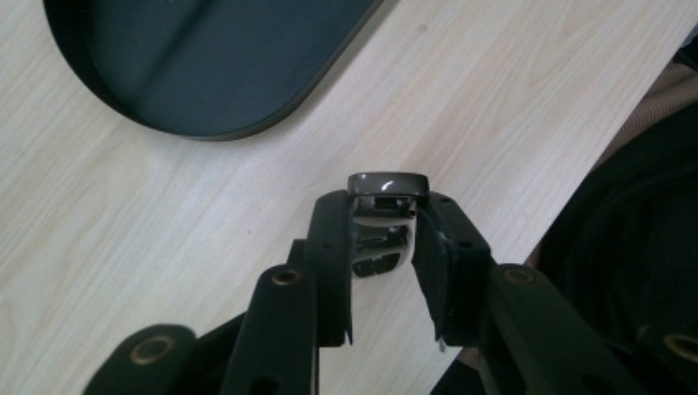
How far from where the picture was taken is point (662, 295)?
0.890 ft

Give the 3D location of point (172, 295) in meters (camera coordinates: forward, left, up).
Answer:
(0.225, 0.112, -0.062)

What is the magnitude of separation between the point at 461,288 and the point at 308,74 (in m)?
0.185

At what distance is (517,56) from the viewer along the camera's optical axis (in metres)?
0.238

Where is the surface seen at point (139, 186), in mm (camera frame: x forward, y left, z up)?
(220, 130, 7)

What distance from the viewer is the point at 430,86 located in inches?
9.21

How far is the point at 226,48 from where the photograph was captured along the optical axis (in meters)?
0.221

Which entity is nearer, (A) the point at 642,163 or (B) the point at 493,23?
(B) the point at 493,23

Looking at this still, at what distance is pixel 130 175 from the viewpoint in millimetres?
219

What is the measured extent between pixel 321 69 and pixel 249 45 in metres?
0.053

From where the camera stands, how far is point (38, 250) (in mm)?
216

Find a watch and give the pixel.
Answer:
(387, 186)

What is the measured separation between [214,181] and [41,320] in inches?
5.31

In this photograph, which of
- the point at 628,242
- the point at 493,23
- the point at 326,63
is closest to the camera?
the point at 326,63

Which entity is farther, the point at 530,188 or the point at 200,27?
the point at 530,188

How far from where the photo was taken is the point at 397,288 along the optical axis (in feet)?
0.780

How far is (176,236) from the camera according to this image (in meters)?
0.223

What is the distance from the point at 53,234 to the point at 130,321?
0.071 metres
